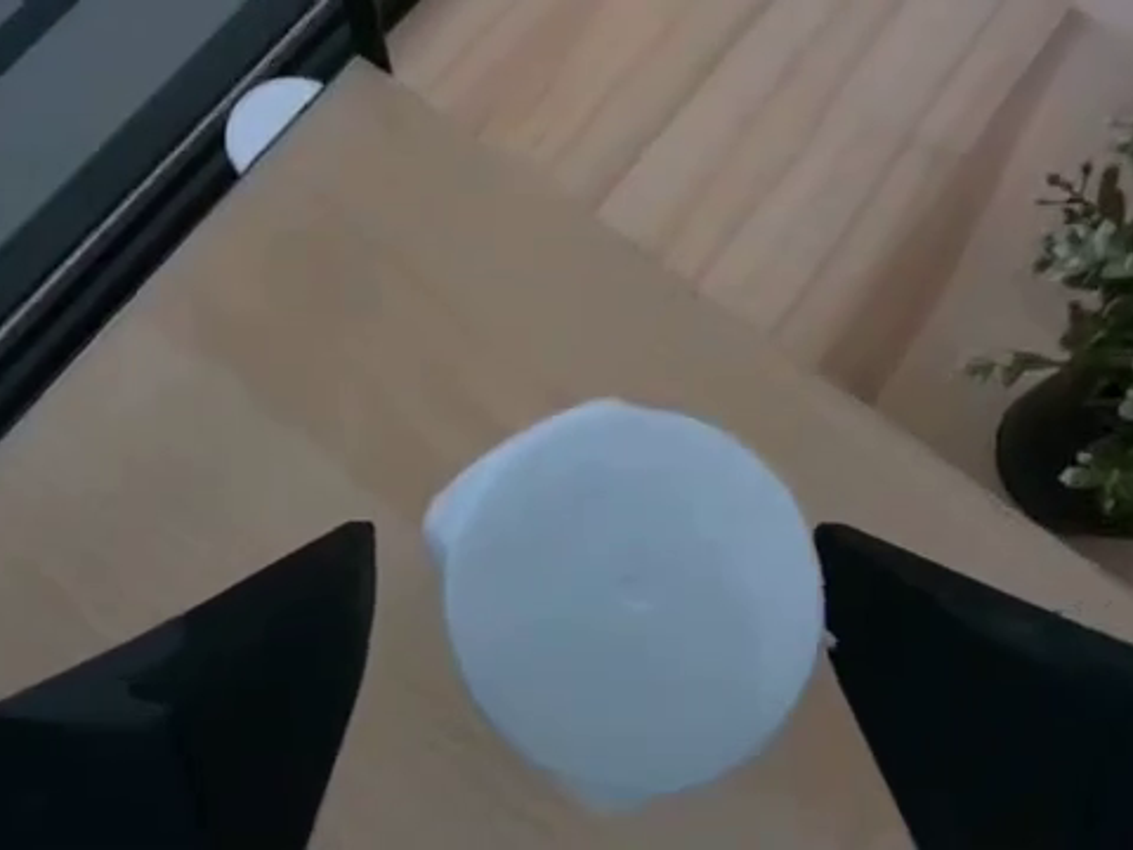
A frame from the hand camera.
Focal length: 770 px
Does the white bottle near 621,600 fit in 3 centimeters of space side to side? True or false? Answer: false
